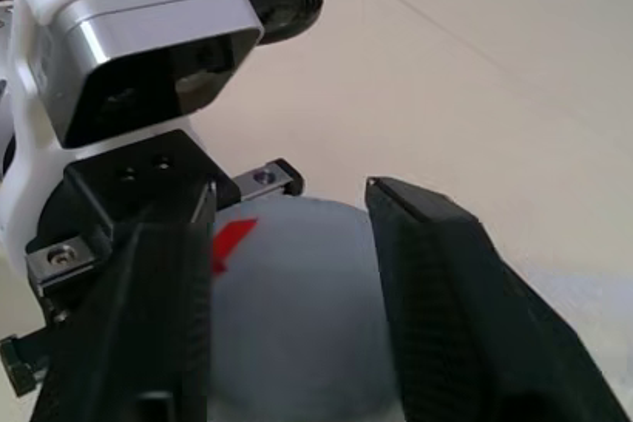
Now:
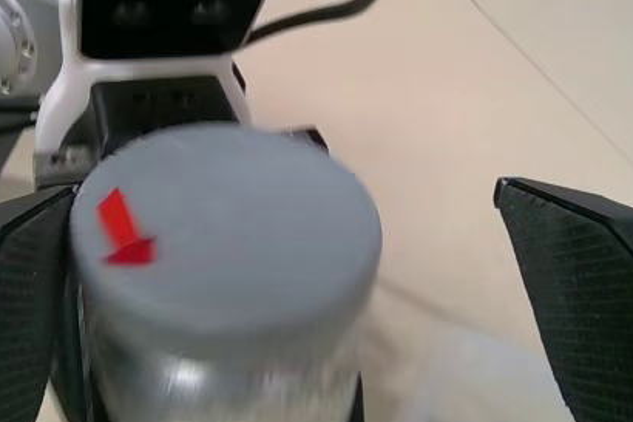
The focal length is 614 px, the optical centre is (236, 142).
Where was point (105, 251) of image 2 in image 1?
moved
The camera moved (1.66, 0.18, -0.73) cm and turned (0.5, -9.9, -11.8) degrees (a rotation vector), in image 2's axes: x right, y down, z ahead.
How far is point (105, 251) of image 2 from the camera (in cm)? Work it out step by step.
In image 1: it moved, so can't triangulate
Depth by eye ~ 8.5 cm
